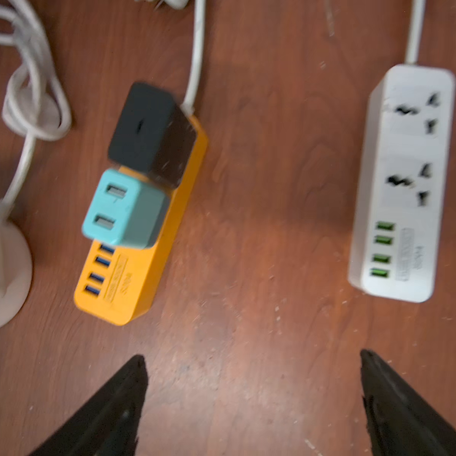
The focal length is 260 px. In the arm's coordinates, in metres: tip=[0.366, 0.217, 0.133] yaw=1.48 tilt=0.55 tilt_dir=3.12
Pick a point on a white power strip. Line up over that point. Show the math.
White power strip: pixel (398, 213)
Where the gripper would land: (266, 303)
Offset right in the image ≈ 0.095 m
Offset up in the image ≈ 0.067 m
Image right, in the arm's axes = (cos(yaw), sin(yaw)) = (cos(1.48), sin(1.48)) = (0.091, 0.996)
Image up, in the arm's axes = (-sin(yaw), cos(yaw)) = (-0.996, 0.091)
Move = offset right × image right + offset up × image up = 0.095 × (0.091, 0.996) + 0.067 × (-0.996, 0.091) = (-0.058, 0.101) m
Goal = tip + move = (0.366, 0.217) + (-0.058, 0.101) = (0.308, 0.318) m
Length of the move = √((-0.058)² + 0.101²) = 0.116 m
Lined up before the move (within 0.02 m)? 0.116 ≥ 0.02, so no
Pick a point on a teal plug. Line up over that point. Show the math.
Teal plug: pixel (127, 211)
Where the gripper would land: (266, 303)
Offset right in the image ≈ -0.081 m
Offset up in the image ≈ 0.063 m
Image right, in the arm's axes = (cos(yaw), sin(yaw)) = (cos(1.48), sin(1.48)) = (0.091, 0.996)
Image up, in the arm's axes = (-sin(yaw), cos(yaw)) = (-0.996, 0.091)
Move = offset right × image right + offset up × image up = -0.081 × (0.091, 0.996) + 0.063 × (-0.996, 0.091) = (-0.070, -0.075) m
Goal = tip + move = (0.366, 0.217) + (-0.070, -0.075) = (0.296, 0.142) m
Length of the move = √((-0.070)² + (-0.075)²) = 0.103 m
Lined up before the move (within 0.02 m)? 0.103 ≥ 0.02, so no
